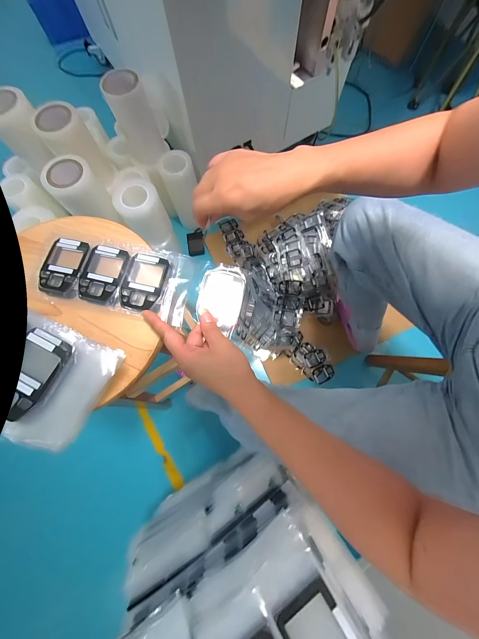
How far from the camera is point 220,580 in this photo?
0.264 metres

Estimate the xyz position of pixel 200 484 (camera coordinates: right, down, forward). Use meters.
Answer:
(-0.094, 0.396, 0.550)

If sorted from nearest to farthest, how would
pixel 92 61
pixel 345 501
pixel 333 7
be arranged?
pixel 345 501 < pixel 333 7 < pixel 92 61

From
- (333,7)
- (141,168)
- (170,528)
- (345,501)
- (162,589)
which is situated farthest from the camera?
(141,168)

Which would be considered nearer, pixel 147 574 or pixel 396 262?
pixel 147 574

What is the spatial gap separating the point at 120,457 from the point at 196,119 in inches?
61.40

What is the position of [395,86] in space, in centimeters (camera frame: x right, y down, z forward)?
(80.1, -119.5, 117.7)

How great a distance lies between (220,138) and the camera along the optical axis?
852 mm

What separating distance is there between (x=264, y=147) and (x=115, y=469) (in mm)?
1653

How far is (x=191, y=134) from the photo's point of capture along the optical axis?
0.862 metres

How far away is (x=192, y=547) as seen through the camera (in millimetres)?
370

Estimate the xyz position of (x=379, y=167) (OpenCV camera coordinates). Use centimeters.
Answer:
(16.7, -18.0, 27.3)

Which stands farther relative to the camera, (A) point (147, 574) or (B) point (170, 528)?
(B) point (170, 528)

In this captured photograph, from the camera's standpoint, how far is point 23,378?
0.733 feet

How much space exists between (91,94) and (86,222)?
171.8 cm

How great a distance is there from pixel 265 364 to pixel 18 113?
1057 mm

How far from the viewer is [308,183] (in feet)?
0.847

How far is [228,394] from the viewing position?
0.247m

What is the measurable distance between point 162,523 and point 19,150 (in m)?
1.107

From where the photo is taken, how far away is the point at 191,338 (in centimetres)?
29.9

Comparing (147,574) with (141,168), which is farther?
(141,168)

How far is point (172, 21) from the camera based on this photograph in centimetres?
53.7

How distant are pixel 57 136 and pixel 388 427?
3.362ft
